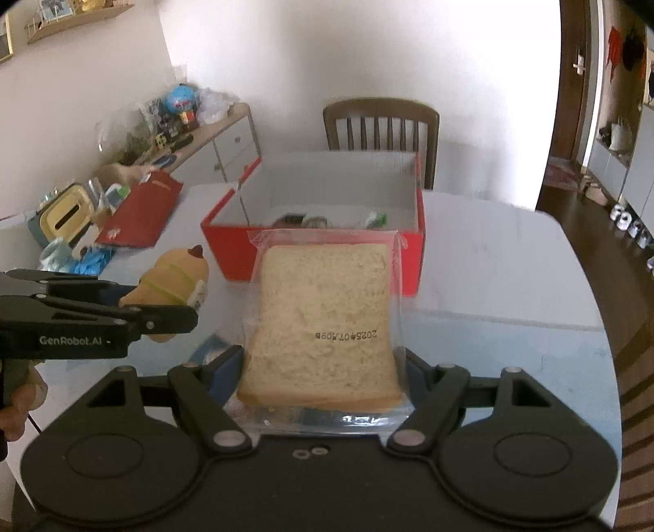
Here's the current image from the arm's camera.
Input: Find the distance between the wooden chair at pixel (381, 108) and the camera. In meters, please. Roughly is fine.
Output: 0.99 meters from the camera.
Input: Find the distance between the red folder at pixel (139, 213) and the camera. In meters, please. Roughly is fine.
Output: 0.58 meters from the camera.
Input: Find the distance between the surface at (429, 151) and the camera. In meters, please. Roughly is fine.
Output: 1.01 meters from the camera.
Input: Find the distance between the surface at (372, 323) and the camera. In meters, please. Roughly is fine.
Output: 0.14 meters from the camera.
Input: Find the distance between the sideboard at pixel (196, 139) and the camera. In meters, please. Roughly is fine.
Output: 0.95 meters from the camera.
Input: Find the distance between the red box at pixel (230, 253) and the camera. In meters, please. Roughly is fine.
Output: 0.39 meters from the camera.
